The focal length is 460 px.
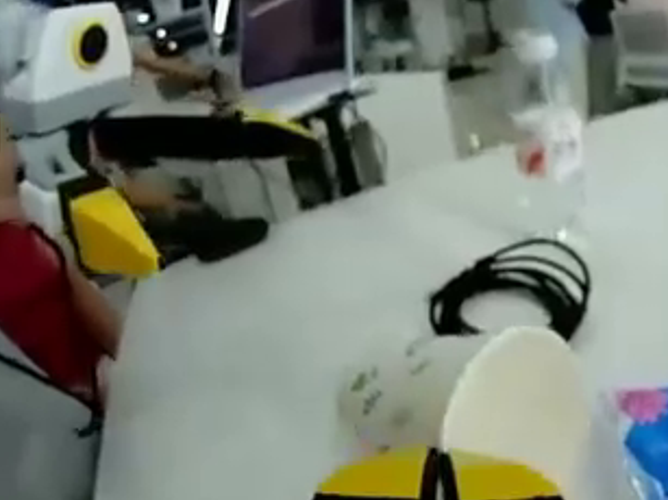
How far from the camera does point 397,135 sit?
2.038 meters

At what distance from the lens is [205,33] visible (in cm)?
412.9

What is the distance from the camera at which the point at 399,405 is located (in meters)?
0.150

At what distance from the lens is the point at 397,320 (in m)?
0.337

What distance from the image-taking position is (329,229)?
542 mm

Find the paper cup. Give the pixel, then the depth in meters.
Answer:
(462, 385), 0.129 meters

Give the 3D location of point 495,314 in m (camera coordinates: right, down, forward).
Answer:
(0.111, 0.045, 0.305)

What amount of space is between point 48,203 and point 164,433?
7.29 inches

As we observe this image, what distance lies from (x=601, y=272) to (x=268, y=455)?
0.269 m

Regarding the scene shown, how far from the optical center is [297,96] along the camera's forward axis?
0.614 meters

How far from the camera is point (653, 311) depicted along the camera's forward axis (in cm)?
24.8

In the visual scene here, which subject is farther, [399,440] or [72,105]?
[72,105]

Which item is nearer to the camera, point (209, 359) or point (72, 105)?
point (72, 105)

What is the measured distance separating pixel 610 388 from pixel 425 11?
5054 millimetres

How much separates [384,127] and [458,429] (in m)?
1.999

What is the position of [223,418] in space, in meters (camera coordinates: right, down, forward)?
(-0.078, 0.111, 0.290)

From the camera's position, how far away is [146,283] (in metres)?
0.555

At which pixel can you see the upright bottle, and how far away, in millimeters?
[549, 142], 332 millimeters

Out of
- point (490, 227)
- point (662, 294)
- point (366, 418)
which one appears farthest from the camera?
point (490, 227)

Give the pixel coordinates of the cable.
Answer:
[508,292]
